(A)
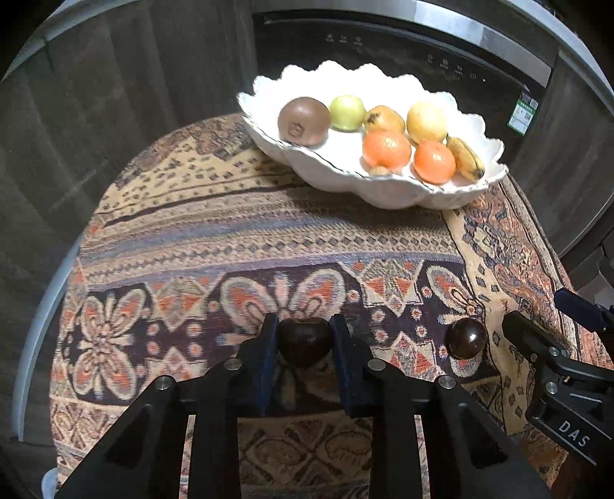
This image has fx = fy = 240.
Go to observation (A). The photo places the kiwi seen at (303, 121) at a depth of 20.0 cm.
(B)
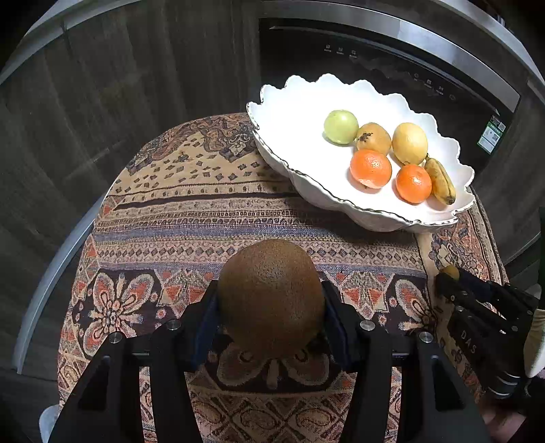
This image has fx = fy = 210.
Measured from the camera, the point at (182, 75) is 30.6 cm away.
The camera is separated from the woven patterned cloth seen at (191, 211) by 20.8 cm.
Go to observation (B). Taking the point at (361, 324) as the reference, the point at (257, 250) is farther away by 2.8 cm.
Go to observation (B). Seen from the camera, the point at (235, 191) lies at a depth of 22.4 cm.
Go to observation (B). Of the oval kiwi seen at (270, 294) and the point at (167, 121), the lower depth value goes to the oval kiwi seen at (270, 294).
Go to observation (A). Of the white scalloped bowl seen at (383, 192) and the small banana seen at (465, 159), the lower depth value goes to the white scalloped bowl.
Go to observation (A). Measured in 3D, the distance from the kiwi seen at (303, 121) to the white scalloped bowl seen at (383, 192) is 12.2 cm.
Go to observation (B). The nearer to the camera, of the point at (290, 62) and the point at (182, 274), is the point at (182, 274).
